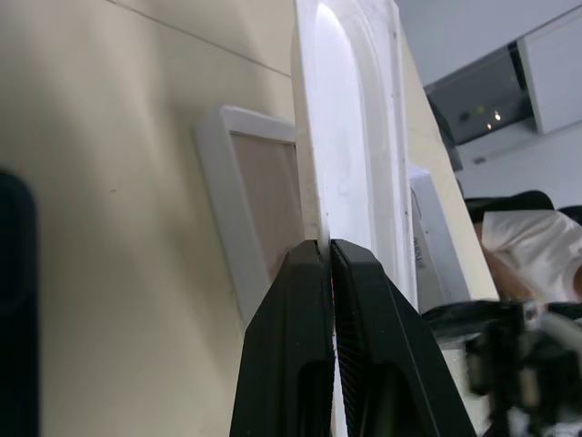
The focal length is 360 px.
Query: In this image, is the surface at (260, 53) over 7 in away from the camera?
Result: Yep
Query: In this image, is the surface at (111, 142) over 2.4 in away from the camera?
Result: Yep
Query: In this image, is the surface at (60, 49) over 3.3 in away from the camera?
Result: Yep
